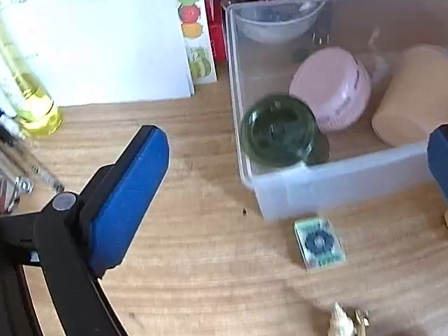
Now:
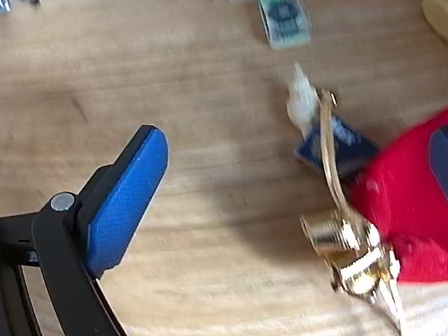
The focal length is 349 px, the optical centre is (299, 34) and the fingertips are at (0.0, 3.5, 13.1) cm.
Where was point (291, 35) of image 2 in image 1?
[327, 262]
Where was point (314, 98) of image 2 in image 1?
[351, 331]
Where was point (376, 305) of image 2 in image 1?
out of view
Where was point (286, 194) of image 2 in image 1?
out of view
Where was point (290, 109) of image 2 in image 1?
out of view
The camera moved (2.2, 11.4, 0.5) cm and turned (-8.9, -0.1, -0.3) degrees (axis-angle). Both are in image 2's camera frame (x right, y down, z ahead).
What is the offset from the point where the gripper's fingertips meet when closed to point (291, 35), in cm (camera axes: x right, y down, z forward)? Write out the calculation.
In image 1: (327, 262)
Lens distortion: too large to triangulate
Depth by eye: about 20.3 cm
Right of the camera = (x - centre x) * depth / focal length = (291 - 299) * 20.3 / 349 = -0.5 cm
Down from the camera = (y - centre y) * depth / focal length = (35 - 34) * 20.3 / 349 = 0.1 cm
Offset = (right, down, depth) - fingertips = (-0.5, 0.1, 20.3) - (0.0, 3.5, 13.1) = (-0.5, -3.4, 7.2) cm
Between the fingers? no
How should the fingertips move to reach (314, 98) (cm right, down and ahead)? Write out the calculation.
In image 1: (351, 331)
Lens distortion: too large to triangulate
Depth by eye: about 16.4 cm
Right of the camera = (x - centre x) * depth / focal length = (314 - 299) * 16.4 / 349 = 0.7 cm
Down from the camera = (y - centre y) * depth / focal length = (98 - 34) * 16.4 / 349 = 3.0 cm
Offset = (right, down, depth) - fingertips = (0.7, 3.0, 16.4) - (0.0, 3.5, 13.1) = (0.7, -0.5, 3.3) cm
Between the fingers? no
